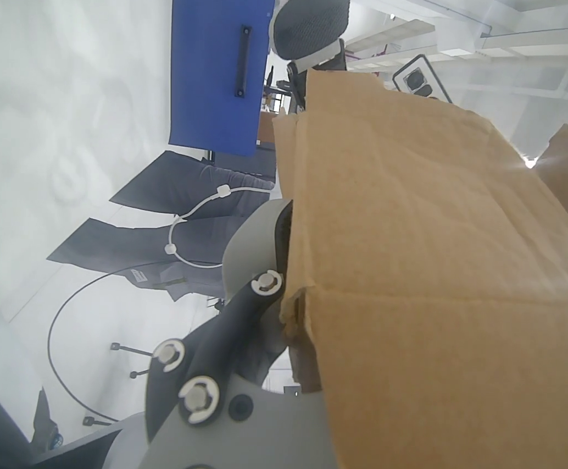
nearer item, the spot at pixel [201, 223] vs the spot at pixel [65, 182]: The spot at pixel [65, 182].
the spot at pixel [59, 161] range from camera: 23.5 cm.
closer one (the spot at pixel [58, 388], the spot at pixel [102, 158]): The spot at pixel [102, 158].
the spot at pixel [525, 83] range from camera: 413.5 cm.
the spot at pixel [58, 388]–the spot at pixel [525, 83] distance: 706.6 cm.
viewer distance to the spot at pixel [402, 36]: 576.1 cm.
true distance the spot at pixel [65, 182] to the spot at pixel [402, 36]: 782.2 cm.
